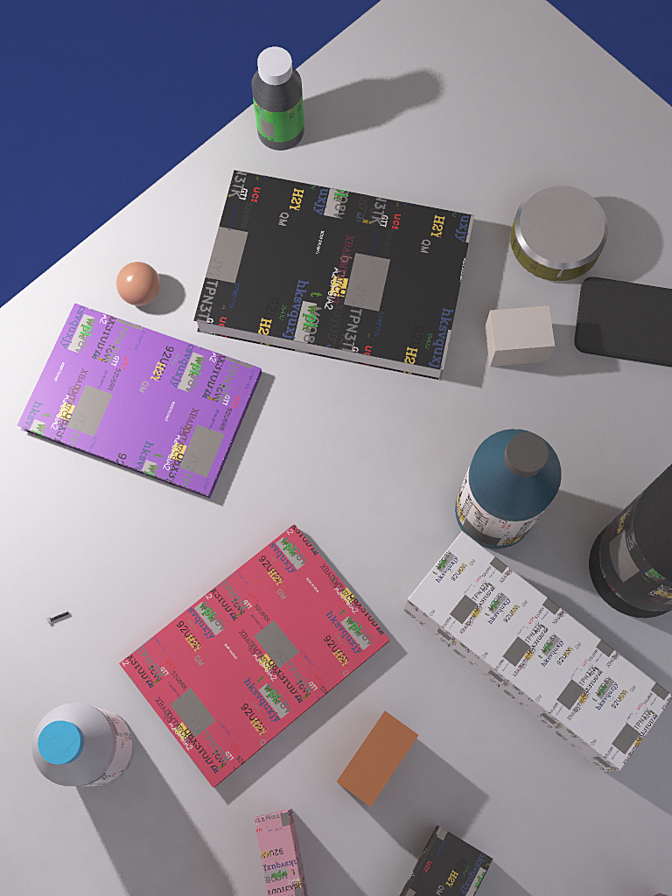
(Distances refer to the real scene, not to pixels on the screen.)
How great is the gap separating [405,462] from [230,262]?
0.789 feet

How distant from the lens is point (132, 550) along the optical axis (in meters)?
0.976

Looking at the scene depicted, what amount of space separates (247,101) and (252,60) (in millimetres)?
80

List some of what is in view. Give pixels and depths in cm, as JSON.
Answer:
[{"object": "ball", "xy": [137, 283], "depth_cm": 100.6}, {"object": "can", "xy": [558, 233], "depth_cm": 102.2}]

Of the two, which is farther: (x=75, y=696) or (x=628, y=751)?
(x=75, y=696)

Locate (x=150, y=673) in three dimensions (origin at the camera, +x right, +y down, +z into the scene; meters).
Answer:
(-0.154, 0.186, 0.934)

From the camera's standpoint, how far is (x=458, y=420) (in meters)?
1.008

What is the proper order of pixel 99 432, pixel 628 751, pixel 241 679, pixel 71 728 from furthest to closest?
pixel 99 432 → pixel 241 679 → pixel 628 751 → pixel 71 728

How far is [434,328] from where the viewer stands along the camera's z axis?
3.297 ft

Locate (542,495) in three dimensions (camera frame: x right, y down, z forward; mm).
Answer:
(155, 36, 848)

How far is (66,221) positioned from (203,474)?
1013mm

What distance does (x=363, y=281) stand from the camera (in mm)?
1018

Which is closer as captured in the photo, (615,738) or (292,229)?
(615,738)

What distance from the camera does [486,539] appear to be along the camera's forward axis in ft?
3.111

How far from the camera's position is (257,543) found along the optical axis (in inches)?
38.48

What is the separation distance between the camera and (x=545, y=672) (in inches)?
34.80

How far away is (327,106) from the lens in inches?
43.30

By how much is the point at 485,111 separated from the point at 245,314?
12.55 inches
